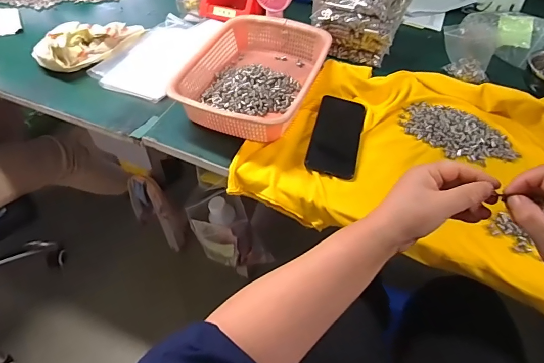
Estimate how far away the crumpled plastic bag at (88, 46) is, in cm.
79.2
